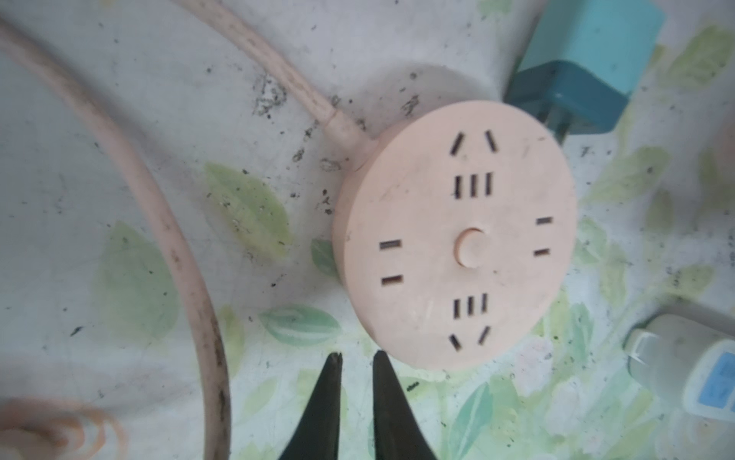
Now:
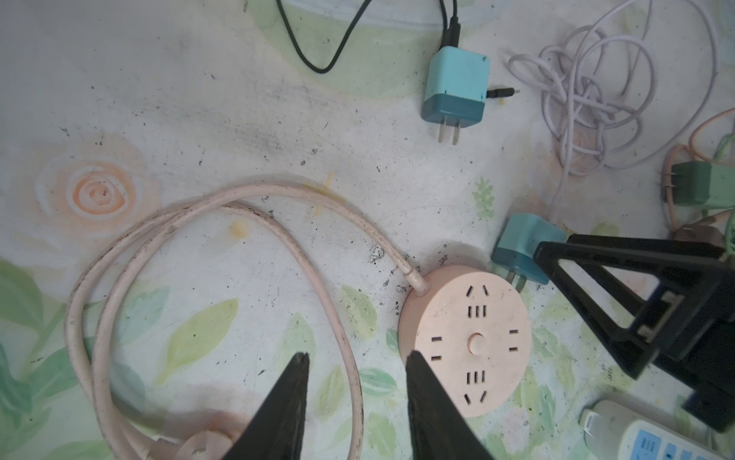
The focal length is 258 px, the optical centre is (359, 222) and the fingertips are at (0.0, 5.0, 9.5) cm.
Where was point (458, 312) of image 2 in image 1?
[433, 189]
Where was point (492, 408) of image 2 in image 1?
[498, 351]
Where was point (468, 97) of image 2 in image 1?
out of view
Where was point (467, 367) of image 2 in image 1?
[455, 291]
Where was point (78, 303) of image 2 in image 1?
out of view
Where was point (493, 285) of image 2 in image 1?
[508, 128]
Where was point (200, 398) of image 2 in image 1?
out of view
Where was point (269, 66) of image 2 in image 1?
out of view
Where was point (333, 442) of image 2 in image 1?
[242, 417]
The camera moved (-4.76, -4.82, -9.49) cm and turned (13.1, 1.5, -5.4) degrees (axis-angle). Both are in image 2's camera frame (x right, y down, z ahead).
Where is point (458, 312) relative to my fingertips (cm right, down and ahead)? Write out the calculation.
Match in image 1: (433, 189)
Lens distortion: small, but non-square pixels can throw off triangulation
Estimated depth ≈ 18.6 cm
Right of the camera ≈ 7.1 cm
Down from the camera ≈ 6.1 cm
Offset = (right, down, depth) − fingertips = (7.1, 6.1, 18.6) − (0.0, 5.0, 9.5) = (7.1, 1.1, 9.1) cm
Between the fingers? no
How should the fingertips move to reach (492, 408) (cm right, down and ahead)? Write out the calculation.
Match in image 1: (498, 351)
Lens distortion: small, but non-square pixels can throw off triangulation
Estimated depth ≈ 19.3 cm
Right of the camera ≈ 9.9 cm
Down from the camera ≈ 13.0 cm
Offset = (right, down, depth) − fingertips = (9.9, 13.0, 19.3) − (0.0, 5.0, 9.5) = (9.9, 8.0, 9.8) cm
Between the fingers? no
